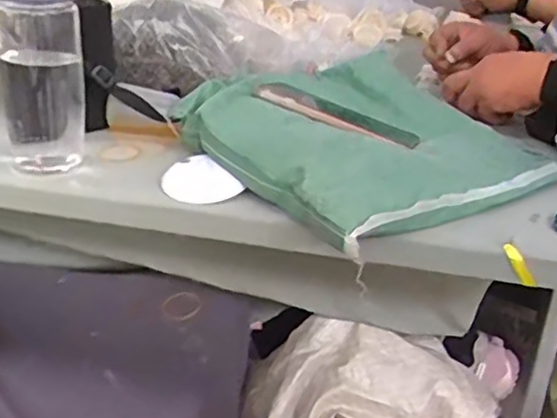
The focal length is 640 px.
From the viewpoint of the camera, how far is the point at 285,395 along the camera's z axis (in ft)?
2.335

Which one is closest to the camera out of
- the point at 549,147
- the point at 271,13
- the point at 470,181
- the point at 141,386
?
the point at 470,181

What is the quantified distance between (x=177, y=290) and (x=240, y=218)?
22.7cm

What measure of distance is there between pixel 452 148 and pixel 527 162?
10.2cm

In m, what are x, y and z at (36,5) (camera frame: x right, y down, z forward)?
(-0.193, -0.162, 0.519)

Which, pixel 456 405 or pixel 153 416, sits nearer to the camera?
pixel 153 416

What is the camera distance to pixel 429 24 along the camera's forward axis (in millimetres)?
1306

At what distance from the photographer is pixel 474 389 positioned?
2.406 feet

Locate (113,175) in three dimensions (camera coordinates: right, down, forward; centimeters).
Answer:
(-14.6, -3.0, 57.4)

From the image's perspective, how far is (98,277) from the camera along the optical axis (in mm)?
735

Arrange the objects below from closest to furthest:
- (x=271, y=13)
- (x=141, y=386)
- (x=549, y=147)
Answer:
(x=141, y=386) < (x=549, y=147) < (x=271, y=13)

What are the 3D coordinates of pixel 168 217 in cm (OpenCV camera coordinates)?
(-9.1, 0.7, 53.6)

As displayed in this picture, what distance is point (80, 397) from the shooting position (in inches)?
22.92

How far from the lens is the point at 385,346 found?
0.717m

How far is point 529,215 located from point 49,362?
1.492 feet

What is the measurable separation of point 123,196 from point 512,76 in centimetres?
48.4

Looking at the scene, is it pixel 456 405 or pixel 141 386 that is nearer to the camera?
pixel 141 386

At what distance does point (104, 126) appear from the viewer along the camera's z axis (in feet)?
2.189

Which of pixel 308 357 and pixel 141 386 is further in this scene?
pixel 308 357

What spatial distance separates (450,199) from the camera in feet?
1.670

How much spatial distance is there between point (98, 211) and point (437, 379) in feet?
1.347

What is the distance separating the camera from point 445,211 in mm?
518

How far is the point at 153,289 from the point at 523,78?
1.629 feet
